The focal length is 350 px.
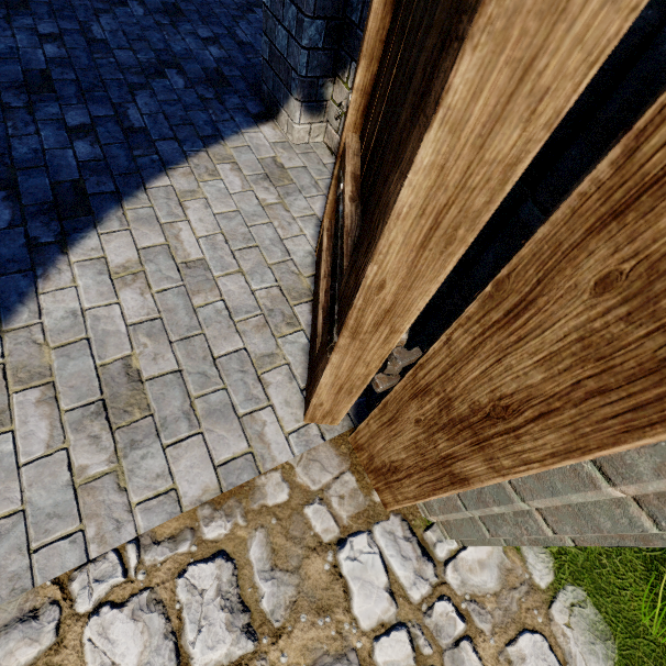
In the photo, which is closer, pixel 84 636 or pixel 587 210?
pixel 587 210

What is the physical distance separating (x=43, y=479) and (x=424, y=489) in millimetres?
1660

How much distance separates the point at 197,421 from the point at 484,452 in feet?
4.63

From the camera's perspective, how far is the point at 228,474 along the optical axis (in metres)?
1.74

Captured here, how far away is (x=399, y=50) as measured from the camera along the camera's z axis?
3.82 ft

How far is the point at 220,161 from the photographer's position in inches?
115

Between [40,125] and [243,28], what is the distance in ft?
9.37

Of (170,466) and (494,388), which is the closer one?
(494,388)

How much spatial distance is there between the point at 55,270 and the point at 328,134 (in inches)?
95.5

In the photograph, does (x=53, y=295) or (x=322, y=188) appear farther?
(x=322, y=188)

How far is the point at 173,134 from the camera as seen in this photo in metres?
2.96

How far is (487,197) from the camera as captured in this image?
26.1 inches

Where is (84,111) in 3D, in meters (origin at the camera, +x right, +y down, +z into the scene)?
(-2.04, -1.82, 2.88)

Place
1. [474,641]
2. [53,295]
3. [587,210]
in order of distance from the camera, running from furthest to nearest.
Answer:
1. [53,295]
2. [474,641]
3. [587,210]

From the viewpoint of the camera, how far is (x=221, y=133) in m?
3.10

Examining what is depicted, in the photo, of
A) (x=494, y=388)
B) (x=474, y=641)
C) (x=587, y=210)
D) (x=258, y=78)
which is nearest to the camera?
(x=587, y=210)

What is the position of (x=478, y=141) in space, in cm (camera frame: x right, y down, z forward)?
(24, -31, 57)

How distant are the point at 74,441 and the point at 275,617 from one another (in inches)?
47.8

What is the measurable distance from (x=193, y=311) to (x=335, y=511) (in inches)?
54.9

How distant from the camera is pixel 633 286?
56 centimetres

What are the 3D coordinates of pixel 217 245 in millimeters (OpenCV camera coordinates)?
(-807, -609, 2449)

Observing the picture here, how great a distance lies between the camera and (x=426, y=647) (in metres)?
1.56

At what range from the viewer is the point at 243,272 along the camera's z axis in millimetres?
2381
